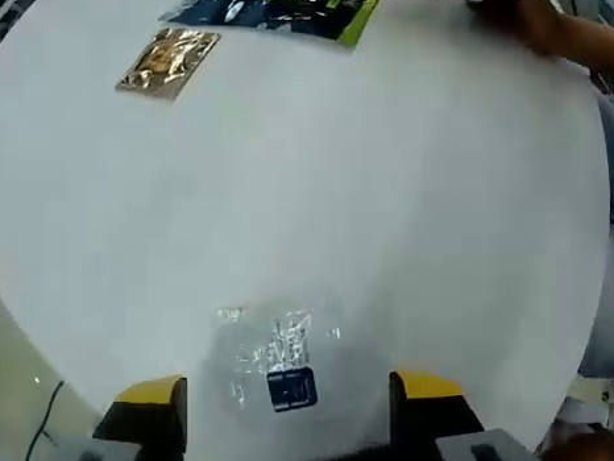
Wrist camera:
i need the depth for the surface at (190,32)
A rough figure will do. Roughly 15 centimeters from the viewpoint.
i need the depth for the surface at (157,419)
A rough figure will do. Roughly 6 centimeters from the viewpoint.
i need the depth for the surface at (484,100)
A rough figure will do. Roughly 14 centimeters from the viewpoint.
